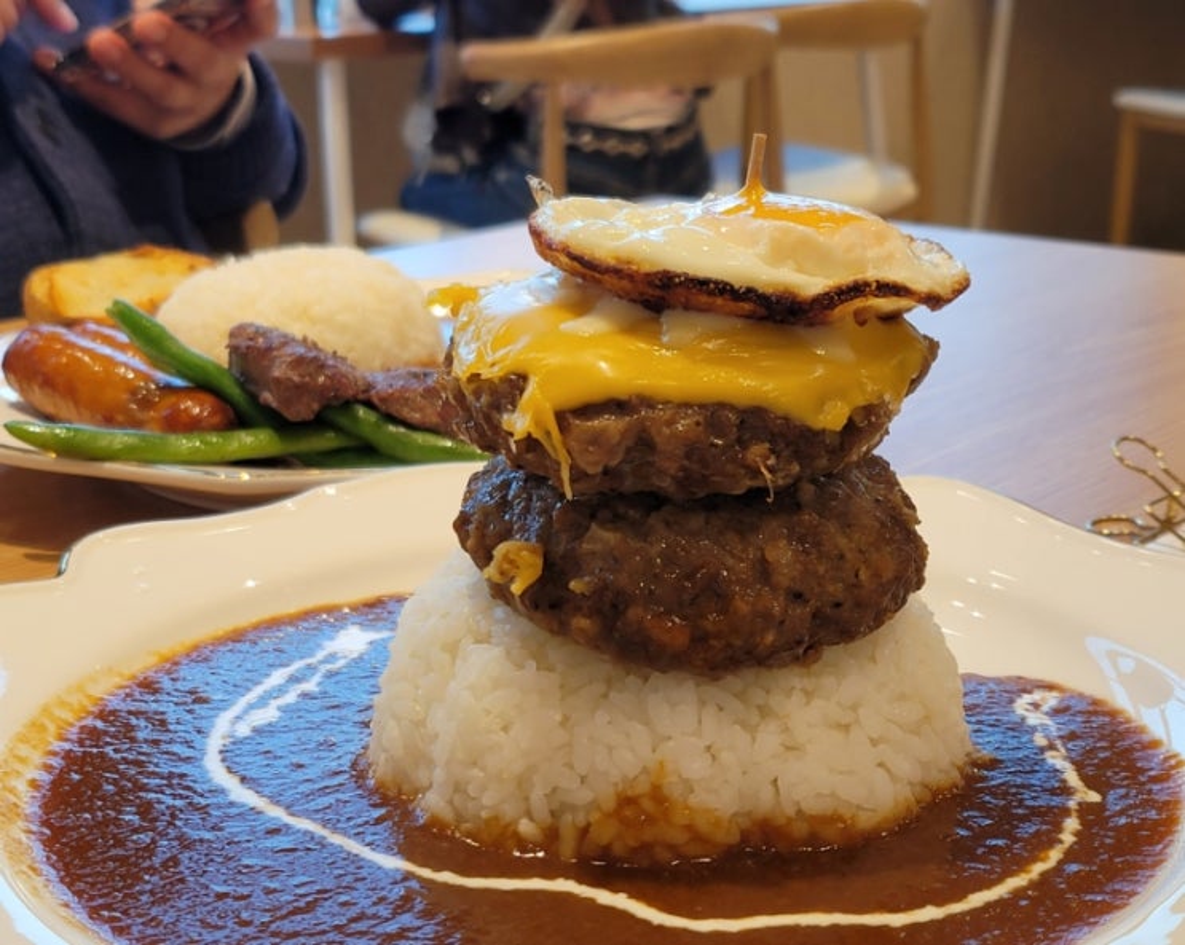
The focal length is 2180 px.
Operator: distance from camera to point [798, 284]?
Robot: 43.9 cm
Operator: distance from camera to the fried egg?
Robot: 44.5 cm
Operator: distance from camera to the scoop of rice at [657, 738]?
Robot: 46.9 cm
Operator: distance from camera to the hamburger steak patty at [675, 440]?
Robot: 43.5 cm
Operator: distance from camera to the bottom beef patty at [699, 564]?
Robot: 45.0 cm
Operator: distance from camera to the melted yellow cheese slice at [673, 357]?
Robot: 44.1 cm
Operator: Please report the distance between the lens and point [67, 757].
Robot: 47.7 cm
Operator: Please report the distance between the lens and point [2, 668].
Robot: 50.2 cm
